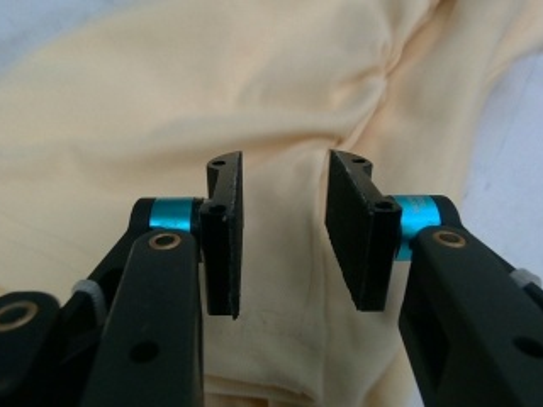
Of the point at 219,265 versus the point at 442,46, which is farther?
the point at 442,46

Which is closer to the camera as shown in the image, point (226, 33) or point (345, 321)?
point (345, 321)

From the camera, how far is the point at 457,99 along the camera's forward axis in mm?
141

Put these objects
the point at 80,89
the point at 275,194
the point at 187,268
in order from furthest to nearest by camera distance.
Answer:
the point at 80,89, the point at 275,194, the point at 187,268

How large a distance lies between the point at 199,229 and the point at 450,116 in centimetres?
10.9

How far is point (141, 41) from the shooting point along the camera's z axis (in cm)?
16.0

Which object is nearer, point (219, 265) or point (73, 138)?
point (219, 265)

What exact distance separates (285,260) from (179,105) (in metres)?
0.08

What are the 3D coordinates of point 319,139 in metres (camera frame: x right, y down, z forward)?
(0.018, -0.024, 0.141)

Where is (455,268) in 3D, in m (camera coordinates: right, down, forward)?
(0.033, 0.012, 0.068)

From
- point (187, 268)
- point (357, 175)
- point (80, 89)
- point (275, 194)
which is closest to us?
point (187, 268)

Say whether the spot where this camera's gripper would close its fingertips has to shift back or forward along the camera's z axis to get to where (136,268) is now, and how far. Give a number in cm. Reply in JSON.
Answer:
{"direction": "back", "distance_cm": 4.7}

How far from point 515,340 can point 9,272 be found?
0.452 ft

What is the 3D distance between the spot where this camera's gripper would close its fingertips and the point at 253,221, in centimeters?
1.4

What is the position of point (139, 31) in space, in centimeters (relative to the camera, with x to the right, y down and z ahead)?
(-5.9, -7.7, 16.2)

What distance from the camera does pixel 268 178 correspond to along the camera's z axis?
13.2 cm

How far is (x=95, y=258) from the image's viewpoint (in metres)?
0.12

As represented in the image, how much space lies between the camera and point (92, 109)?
0.15m

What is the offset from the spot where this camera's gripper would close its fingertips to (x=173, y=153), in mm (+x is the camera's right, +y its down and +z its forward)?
(-41, -25, 25)

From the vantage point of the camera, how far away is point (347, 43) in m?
0.15

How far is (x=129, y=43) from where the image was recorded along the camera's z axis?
16.0cm

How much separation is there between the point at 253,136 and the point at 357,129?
0.04m

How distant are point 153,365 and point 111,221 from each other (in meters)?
0.10

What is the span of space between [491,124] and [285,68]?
0.312 feet

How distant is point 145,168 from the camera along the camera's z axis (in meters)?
0.14

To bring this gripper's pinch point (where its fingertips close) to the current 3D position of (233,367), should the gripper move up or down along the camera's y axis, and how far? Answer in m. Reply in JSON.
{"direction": "down", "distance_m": 0.040}

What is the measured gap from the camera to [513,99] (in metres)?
0.17
